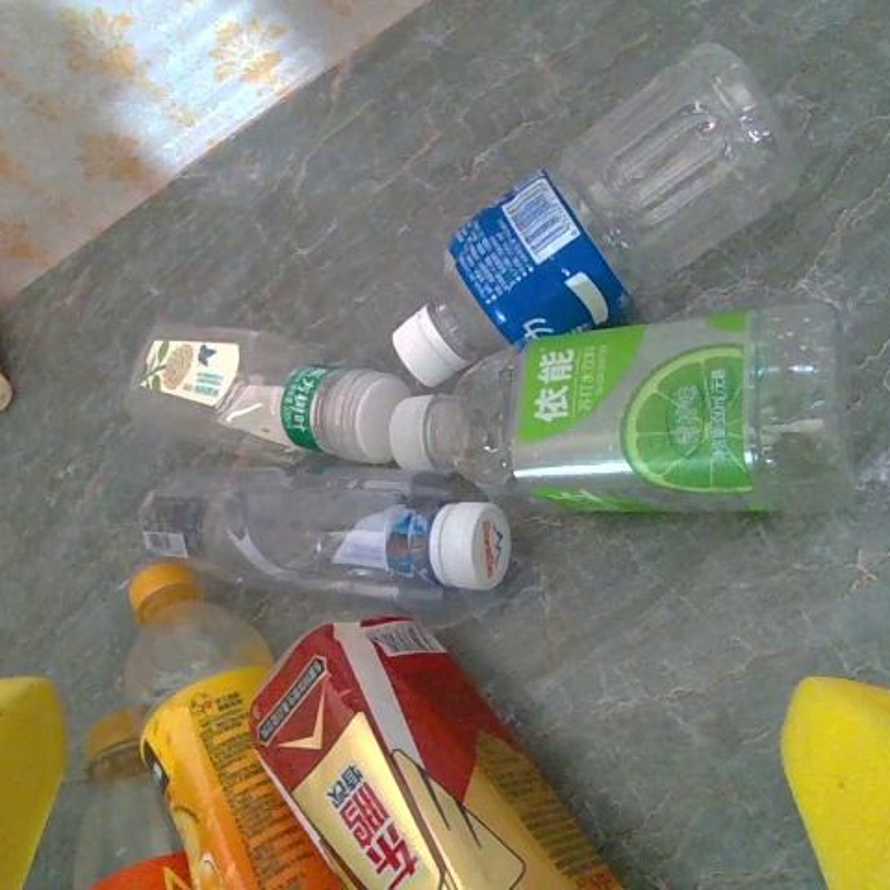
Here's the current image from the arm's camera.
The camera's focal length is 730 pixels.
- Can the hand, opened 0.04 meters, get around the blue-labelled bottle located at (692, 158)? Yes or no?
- No
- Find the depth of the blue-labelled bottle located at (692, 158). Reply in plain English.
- Close to 0.245 meters.
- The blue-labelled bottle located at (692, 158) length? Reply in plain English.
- 0.158 meters or so.
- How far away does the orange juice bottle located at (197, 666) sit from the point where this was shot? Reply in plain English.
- It's roughly 0.293 meters from the lens.
